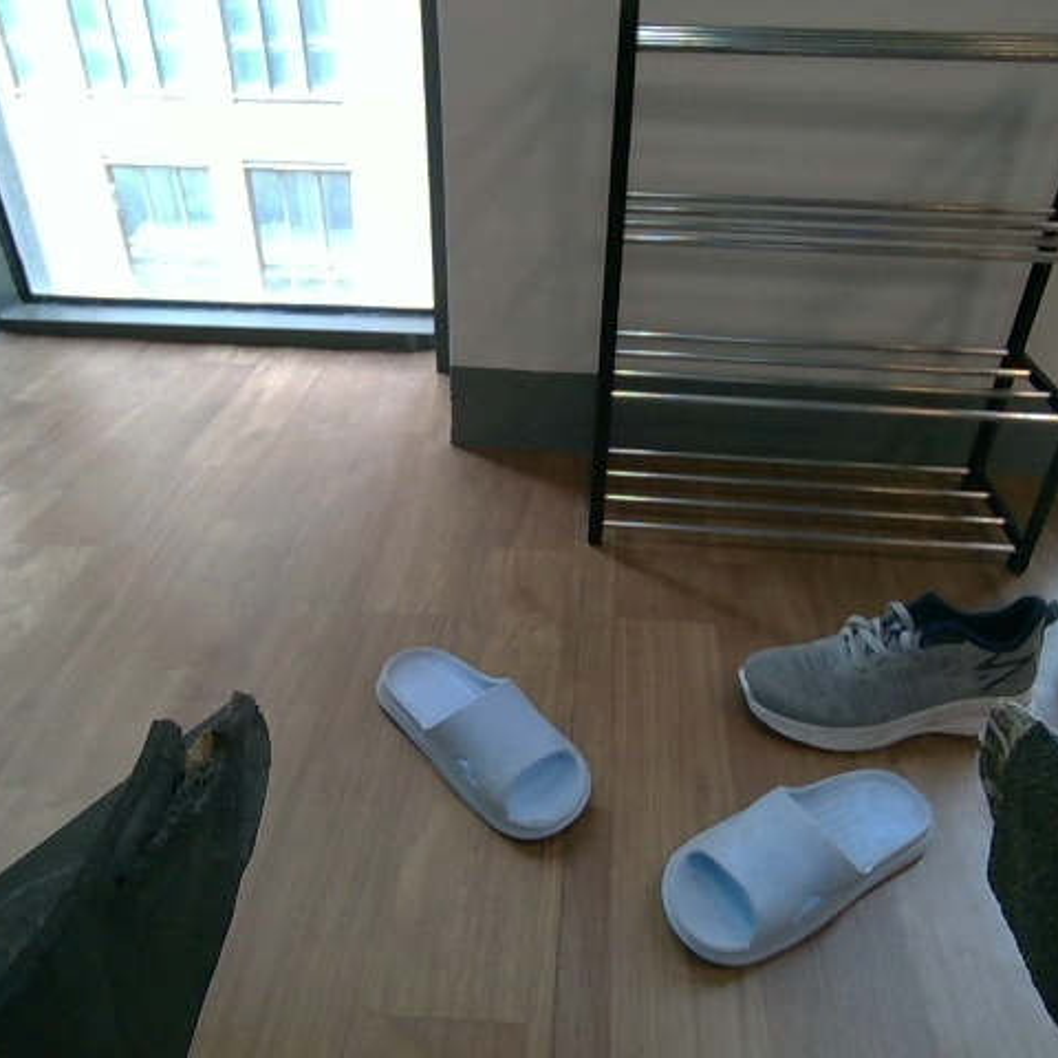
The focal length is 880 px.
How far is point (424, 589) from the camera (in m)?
0.954
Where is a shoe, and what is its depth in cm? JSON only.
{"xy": [918, 671], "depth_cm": 75.0}
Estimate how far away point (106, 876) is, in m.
0.071
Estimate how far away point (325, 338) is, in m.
1.592
